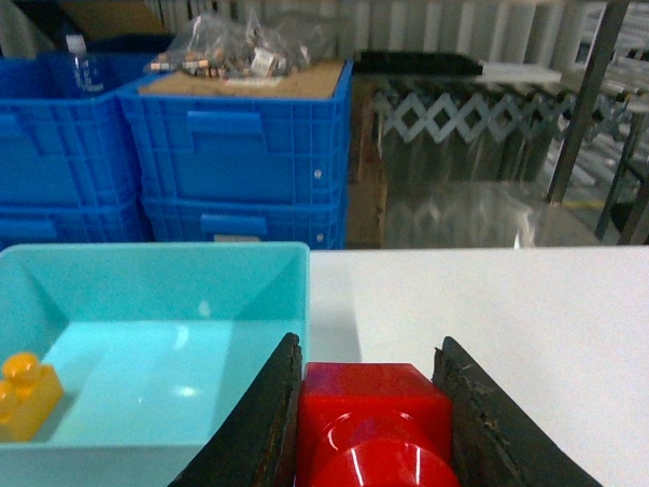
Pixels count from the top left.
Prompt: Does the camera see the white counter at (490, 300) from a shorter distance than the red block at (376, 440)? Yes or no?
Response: No.

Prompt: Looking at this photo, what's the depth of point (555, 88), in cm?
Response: About 158.5 cm.

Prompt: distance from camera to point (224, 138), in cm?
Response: About 62.7 cm.

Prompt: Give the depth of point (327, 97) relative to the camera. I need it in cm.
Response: About 66.1 cm.

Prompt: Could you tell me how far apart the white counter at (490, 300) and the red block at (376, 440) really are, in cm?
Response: About 52.5 cm.

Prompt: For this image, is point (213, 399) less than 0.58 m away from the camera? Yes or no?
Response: Yes.

